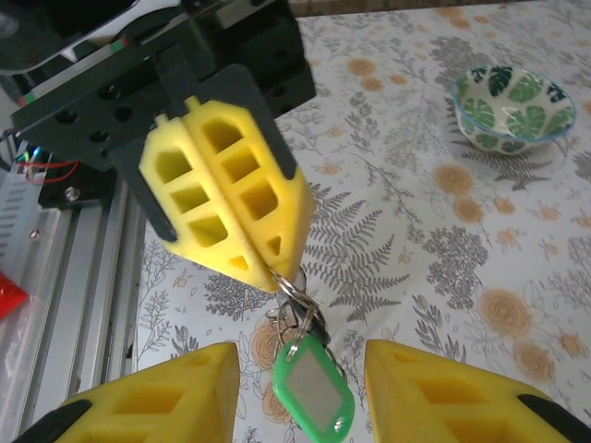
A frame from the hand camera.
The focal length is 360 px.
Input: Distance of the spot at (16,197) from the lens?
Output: 37.0 cm
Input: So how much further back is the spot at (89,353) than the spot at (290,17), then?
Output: 15.6 cm
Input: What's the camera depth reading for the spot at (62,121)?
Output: 11.8 cm
